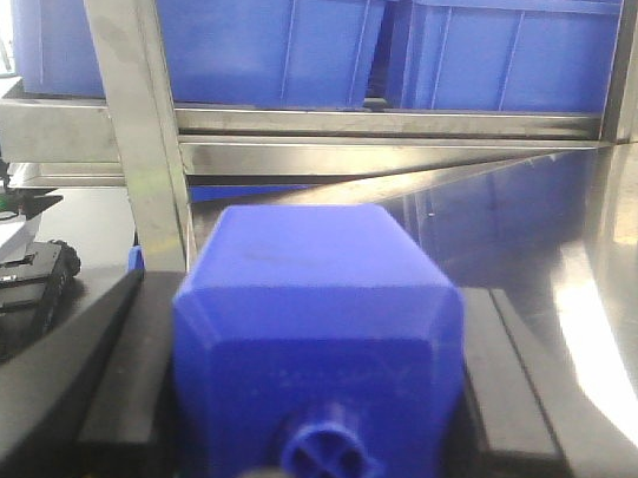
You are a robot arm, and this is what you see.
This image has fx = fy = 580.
[INFO] pixel (396, 113) depth from viewpoint: 28.5 in
[INFO] distance camera to pixel (604, 347): 17.0 in
[INFO] point-to-point distance pixel (170, 152)–pixel (627, 76): 22.2 in
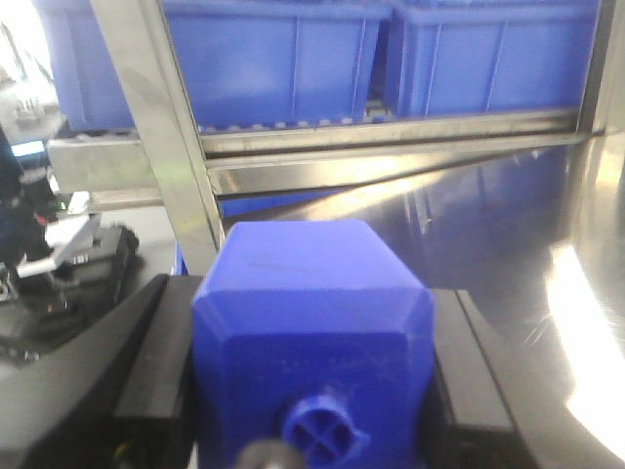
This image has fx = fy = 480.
[INFO] pixel (385, 277) depth from viewpoint: 3.2 in
[INFO] distance camera to pixel (396, 33): 27.5 in
[INFO] point-to-point distance pixel (231, 105)–pixel (489, 33): 14.6 in
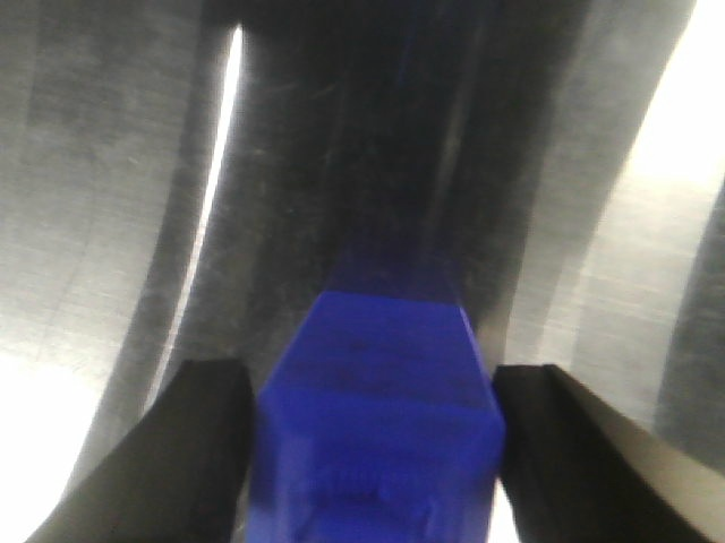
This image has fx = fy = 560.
[INFO] pixel (531, 126) depth from viewpoint: 6.1 in
[INFO] distance camera to pixel (671, 455): 3.1 in
[INFO] point-to-point distance pixel (579, 222)–pixel (340, 286): 2.8 in
